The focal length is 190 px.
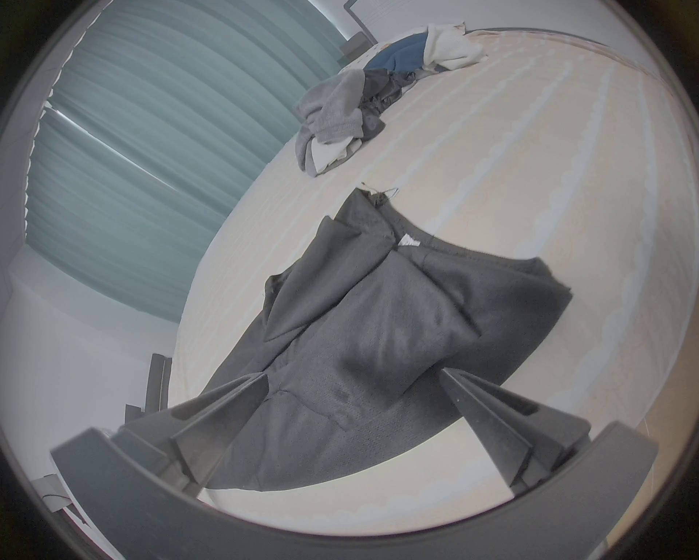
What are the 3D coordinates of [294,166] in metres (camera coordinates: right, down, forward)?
(-0.174, -0.361, 0.529)

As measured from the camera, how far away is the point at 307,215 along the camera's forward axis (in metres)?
0.306

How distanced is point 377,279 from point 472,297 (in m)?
0.071

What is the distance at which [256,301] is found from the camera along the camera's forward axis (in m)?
0.300

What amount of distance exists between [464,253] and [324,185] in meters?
0.276

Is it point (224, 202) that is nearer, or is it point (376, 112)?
point (376, 112)

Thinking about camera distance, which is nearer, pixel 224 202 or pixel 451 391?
pixel 451 391

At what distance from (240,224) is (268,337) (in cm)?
64.5

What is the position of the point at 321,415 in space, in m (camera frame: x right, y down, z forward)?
(-0.022, 0.109, 0.132)

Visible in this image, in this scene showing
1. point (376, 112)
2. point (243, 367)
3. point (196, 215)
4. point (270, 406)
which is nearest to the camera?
point (270, 406)

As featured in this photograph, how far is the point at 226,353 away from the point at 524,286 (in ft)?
1.389

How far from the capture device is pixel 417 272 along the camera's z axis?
0.413ft

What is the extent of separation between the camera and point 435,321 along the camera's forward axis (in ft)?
0.337

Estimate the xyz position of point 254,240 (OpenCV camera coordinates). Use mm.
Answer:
(-241, -101, 443)

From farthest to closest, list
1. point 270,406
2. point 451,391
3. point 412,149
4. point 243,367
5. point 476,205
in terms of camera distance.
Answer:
point 243,367
point 412,149
point 270,406
point 476,205
point 451,391

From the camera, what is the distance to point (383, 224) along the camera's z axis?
0.587 feet

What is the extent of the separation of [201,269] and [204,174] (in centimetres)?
75.5

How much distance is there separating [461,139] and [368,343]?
0.239 meters

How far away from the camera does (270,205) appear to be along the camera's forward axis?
1.604ft

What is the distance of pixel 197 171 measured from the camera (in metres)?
1.061

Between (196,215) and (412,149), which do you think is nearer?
(412,149)

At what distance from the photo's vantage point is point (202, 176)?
3.618 feet

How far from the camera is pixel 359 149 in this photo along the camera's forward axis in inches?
11.78
